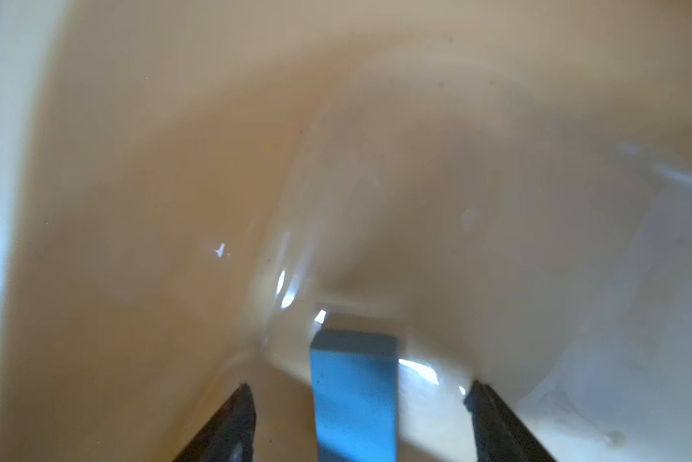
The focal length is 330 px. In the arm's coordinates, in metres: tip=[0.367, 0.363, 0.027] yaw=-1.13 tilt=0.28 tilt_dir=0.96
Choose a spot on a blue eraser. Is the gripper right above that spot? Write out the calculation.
Blue eraser: at (355, 359)
Where the gripper would land: (368, 402)
Error right in the picture ≈ -0.003 m
Error up in the picture ≈ 0.016 m
Picture right, in the arm's axes = (cos(yaw), sin(yaw)) = (cos(-1.13), sin(-1.13)) = (0.427, -0.904)
Picture up, in the arm's axes = (-sin(yaw), cos(yaw)) = (0.904, 0.427)
Move = error right × picture right + error up × picture up = -0.003 × (0.427, -0.904) + 0.016 × (0.904, 0.427) = (0.013, 0.010) m
Goal = tip + move = (0.367, 0.363) + (0.013, 0.010) = (0.380, 0.373) m
Distance to move = √(0.013² + 0.010²) = 0.016 m
Lined up (within 0.02 m)? 0.016 < 0.02, so yes
